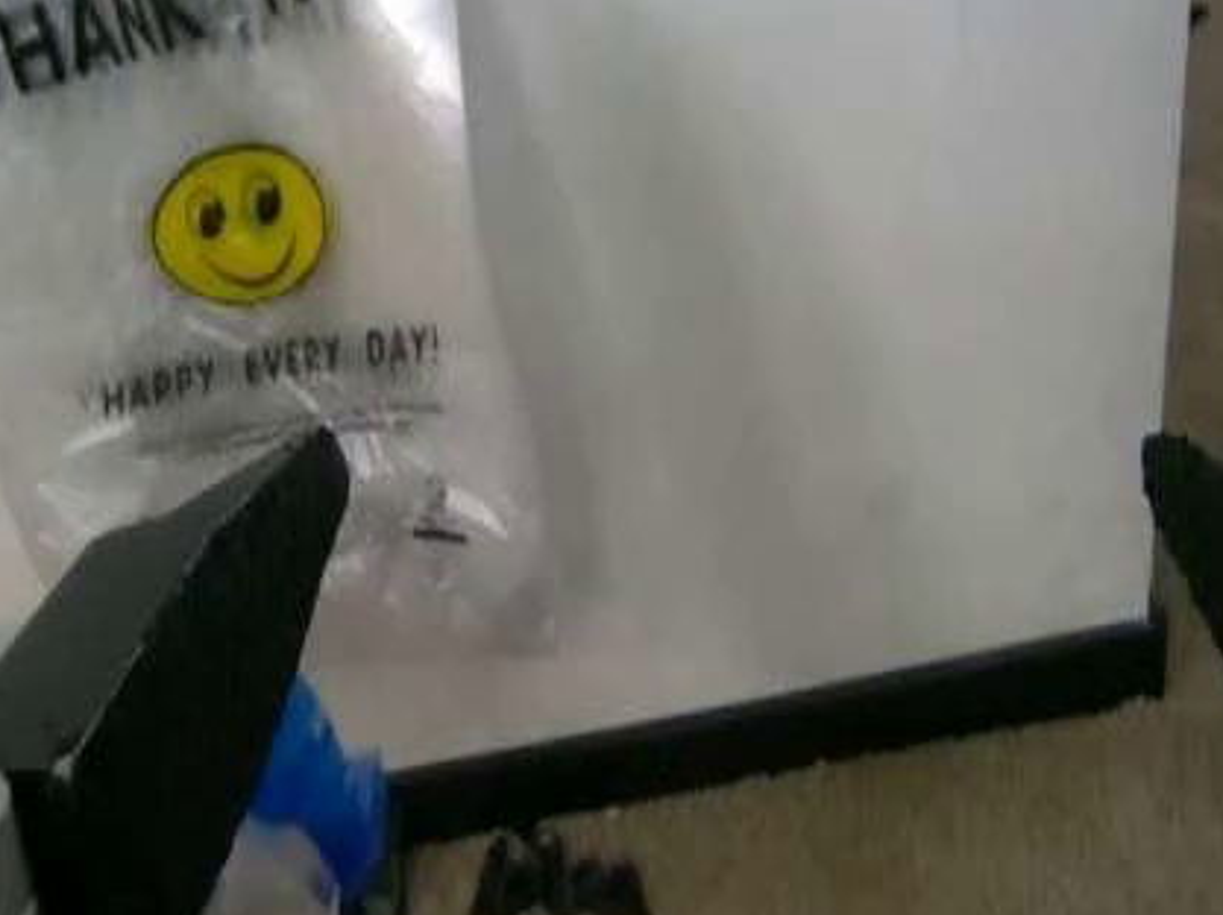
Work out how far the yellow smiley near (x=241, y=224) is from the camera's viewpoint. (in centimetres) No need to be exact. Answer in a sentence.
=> The z-distance from the camera to the yellow smiley near (x=241, y=224) is 48 centimetres.
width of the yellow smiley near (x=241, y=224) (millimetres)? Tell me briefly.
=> Edge to edge, the yellow smiley near (x=241, y=224) spans 90 millimetres.
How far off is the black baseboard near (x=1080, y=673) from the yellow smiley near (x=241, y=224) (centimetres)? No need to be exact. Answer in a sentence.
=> The black baseboard near (x=1080, y=673) lies at a distance from the yellow smiley near (x=241, y=224) of about 57 centimetres.
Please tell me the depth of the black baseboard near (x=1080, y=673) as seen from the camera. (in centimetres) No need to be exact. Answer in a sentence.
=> The estimated depth of the black baseboard near (x=1080, y=673) from the camera is 65 centimetres.
